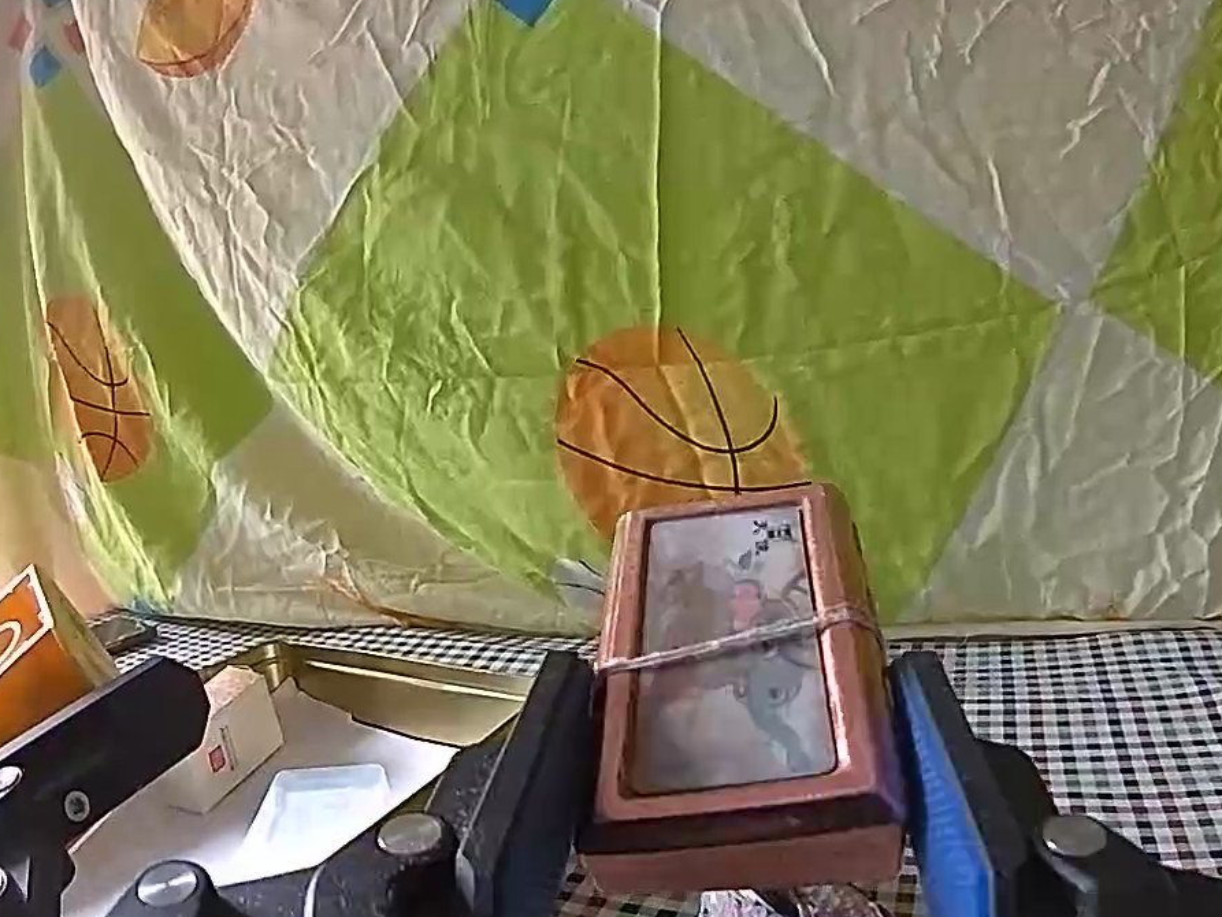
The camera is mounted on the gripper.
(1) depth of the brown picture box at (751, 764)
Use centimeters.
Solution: Roughly 10.2 cm from the viewpoint.
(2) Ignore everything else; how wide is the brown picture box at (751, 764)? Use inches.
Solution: Looks like 1.6 in.
